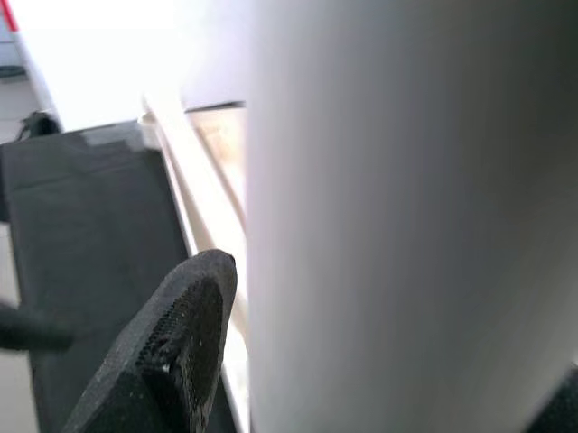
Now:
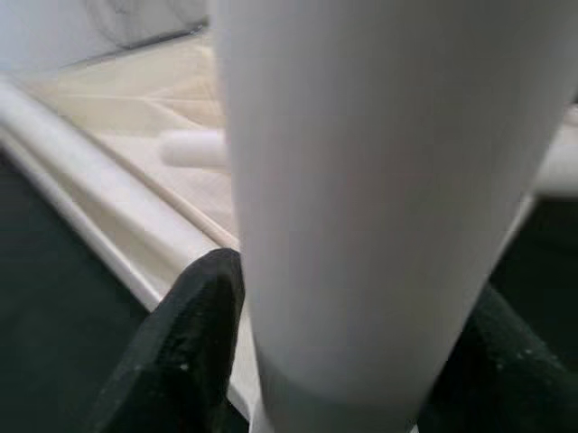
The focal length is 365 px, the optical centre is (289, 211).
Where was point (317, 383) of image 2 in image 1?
out of view
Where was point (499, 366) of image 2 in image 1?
out of view
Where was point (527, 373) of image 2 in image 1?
out of view
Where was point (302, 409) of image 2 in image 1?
out of view
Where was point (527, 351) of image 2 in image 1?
out of view
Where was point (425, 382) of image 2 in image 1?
out of view
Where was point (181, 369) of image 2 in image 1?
on the gripper
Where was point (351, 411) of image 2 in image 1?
out of view
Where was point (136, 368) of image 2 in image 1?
on the gripper
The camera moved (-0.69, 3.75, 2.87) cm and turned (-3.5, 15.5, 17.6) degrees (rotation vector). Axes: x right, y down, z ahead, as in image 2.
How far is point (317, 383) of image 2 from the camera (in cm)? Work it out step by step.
Same point in image 1: out of view, so can't triangulate
Depth by eye ≈ 6.1 cm
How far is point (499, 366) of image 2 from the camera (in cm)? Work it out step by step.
Same point in image 1: out of view, so can't triangulate
Depth by eye ≈ 5.7 cm
